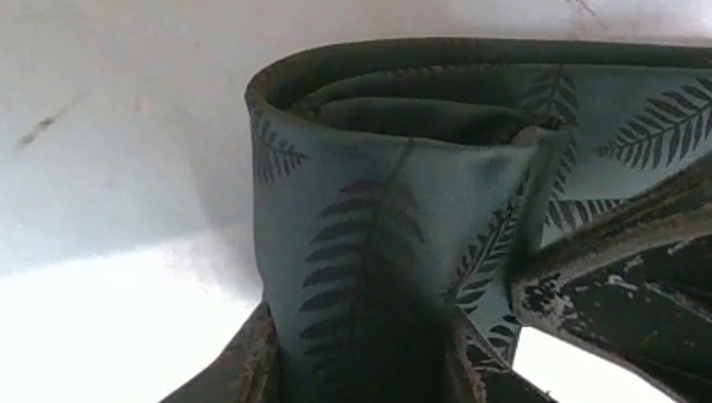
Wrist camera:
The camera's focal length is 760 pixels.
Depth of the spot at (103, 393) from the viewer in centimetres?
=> 17.2 centimeters
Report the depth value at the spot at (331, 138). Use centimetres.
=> 10.4 centimeters
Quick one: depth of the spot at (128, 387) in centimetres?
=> 17.4 centimeters
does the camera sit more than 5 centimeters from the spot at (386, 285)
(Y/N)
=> Y
